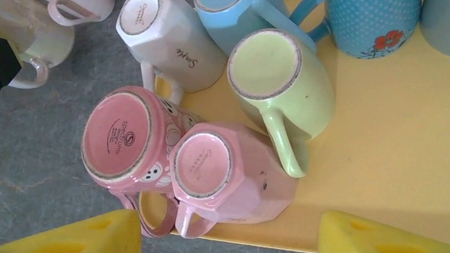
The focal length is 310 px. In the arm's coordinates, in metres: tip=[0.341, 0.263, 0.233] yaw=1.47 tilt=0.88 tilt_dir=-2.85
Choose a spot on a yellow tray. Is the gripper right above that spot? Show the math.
Yellow tray: at (395, 157)
Where the gripper would land: (331, 218)
Offset right in the picture ≈ 0.060 m
Offset up in the picture ≈ 0.049 m
Picture right, in the arm's axes = (cos(yaw), sin(yaw)) = (cos(1.47), sin(1.47)) = (0.101, 0.995)
Picture up, in the arm's axes = (-sin(yaw), cos(yaw)) = (-0.995, 0.101)
Move = offset right × picture right + offset up × picture up = 0.060 × (0.101, 0.995) + 0.049 × (-0.995, 0.101) = (-0.043, 0.065) m
New position = tip + move = (0.341, 0.263) + (-0.043, 0.065) = (0.298, 0.328) m
Distance to move = √((-0.043)² + 0.065²) = 0.078 m
Lined up (within 0.02 m)? 0.078 ≥ 0.02, so no
